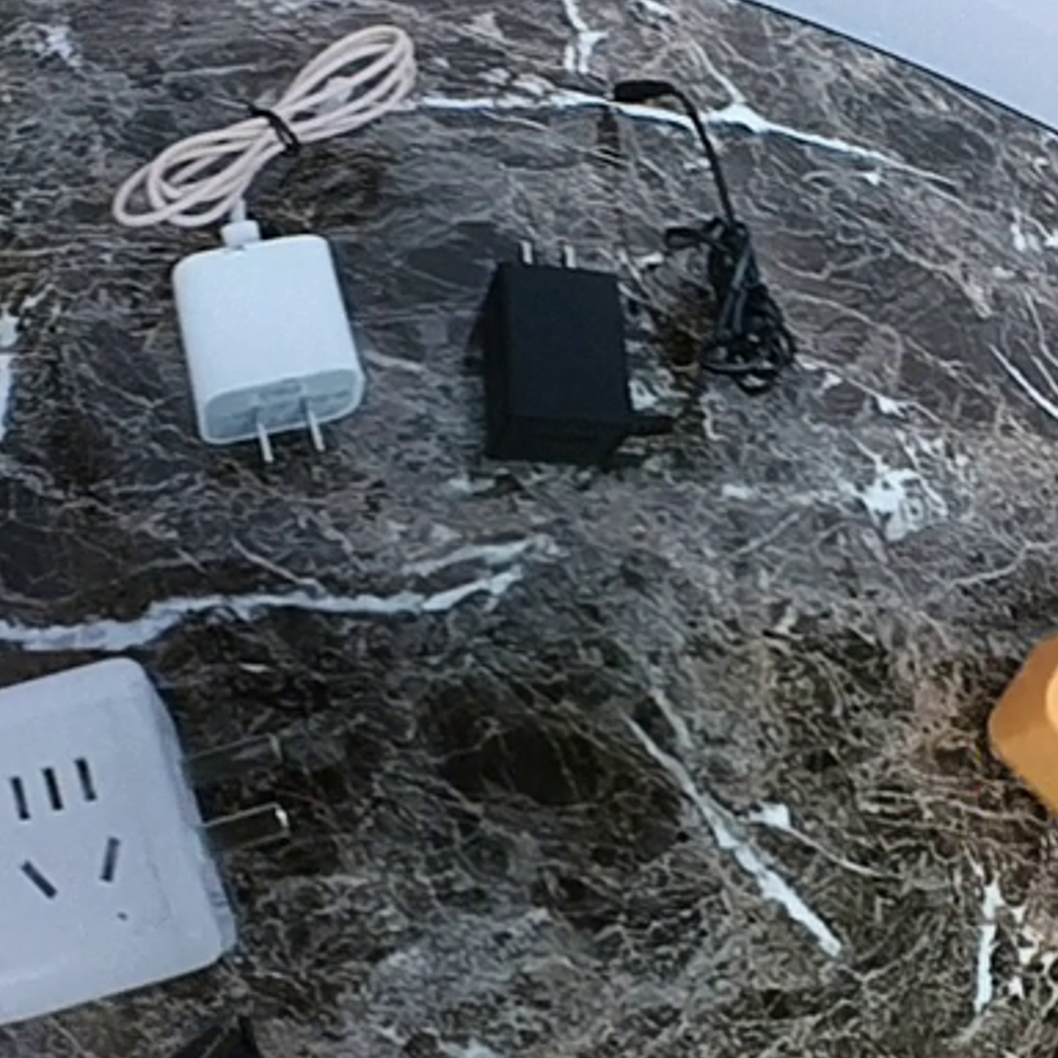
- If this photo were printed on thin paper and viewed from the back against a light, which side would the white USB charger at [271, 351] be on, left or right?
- Right
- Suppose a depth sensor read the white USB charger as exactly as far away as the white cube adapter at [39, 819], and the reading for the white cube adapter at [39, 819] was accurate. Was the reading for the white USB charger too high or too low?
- Too low
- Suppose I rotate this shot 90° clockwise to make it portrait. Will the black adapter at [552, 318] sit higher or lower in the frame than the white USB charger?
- Lower
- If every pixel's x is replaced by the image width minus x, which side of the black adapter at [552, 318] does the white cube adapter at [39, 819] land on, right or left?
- Right
